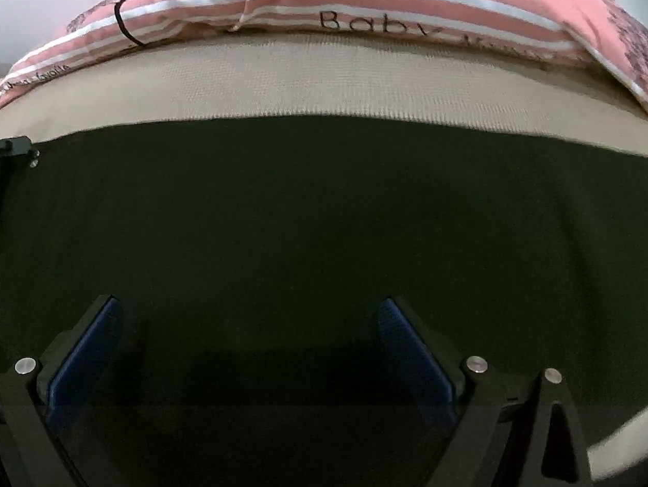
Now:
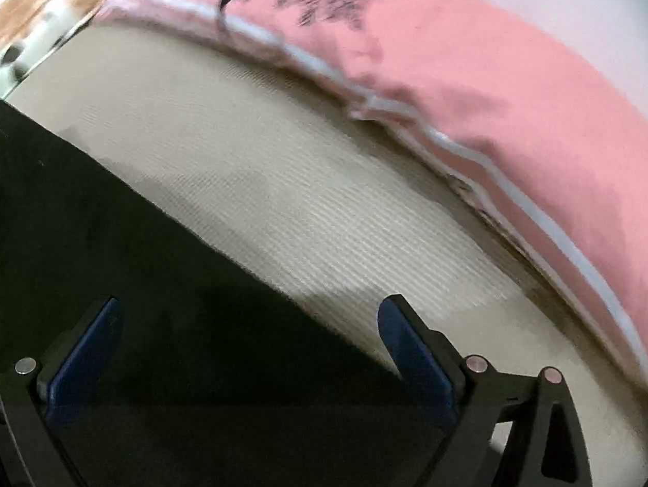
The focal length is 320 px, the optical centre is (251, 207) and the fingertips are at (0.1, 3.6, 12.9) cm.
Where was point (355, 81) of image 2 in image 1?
out of view
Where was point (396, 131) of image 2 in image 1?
[272, 16]
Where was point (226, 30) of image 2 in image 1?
[125, 27]
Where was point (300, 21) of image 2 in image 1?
out of view
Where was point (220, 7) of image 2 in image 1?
[115, 13]
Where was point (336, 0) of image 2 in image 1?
out of view
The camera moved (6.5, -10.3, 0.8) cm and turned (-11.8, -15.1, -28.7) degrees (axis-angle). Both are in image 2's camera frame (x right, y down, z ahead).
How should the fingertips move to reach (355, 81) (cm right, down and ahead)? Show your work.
Same point in image 1: out of view, so can't triangulate
Estimated depth ~ 13.5 cm
Right of the camera ~ 4.9 cm
Down from the camera ~ -5.9 cm
Offset = (right, down, depth) - fingertips = (4.9, -5.9, 13.5) - (0.1, 3.6, 12.9) = (4.8, -9.5, 0.6) cm
Between the fingers? no
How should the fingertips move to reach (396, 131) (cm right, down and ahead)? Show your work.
Same point in image 1: (272, 16)
Lens distortion: too large to triangulate
Estimated depth ~ 14.1 cm
Right of the camera ~ 7.1 cm
Down from the camera ~ -3.7 cm
Offset = (right, down, depth) - fingertips = (7.1, -3.7, 14.1) - (0.1, 3.6, 12.9) = (7.0, -7.3, 1.2) cm
Between the fingers? no
